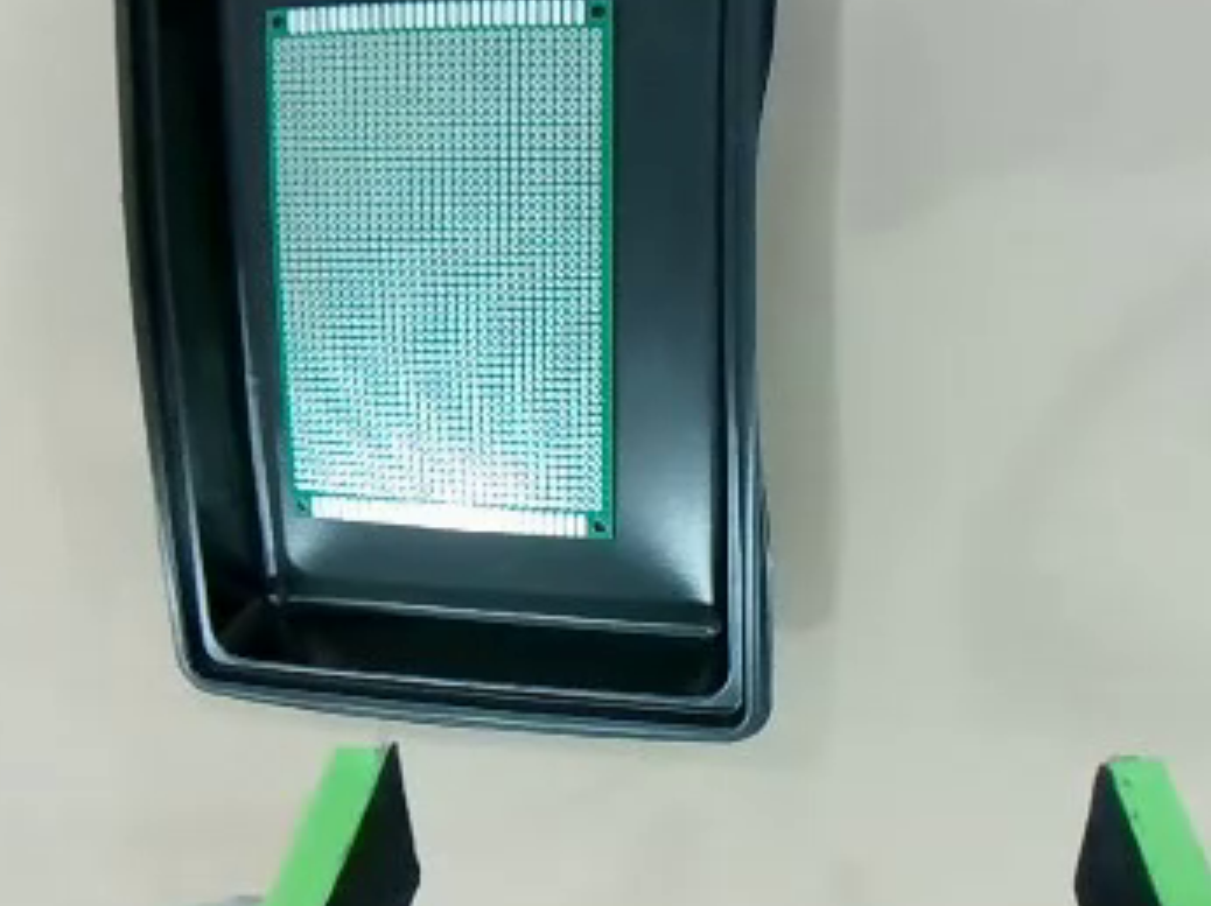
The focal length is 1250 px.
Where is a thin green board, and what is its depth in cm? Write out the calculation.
Pixel: (435, 127)
Endpoints: (441, 1), (441, 526)
Size in pixels = 526 - 1 = 525 px
Real size: about 12.0 cm
Distance = focal length * real size / size in pixels = 1250 * 12.0 / 525 = 28.6 cm
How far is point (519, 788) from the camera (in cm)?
30.9
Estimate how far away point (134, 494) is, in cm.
30.1
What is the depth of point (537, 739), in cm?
30.3
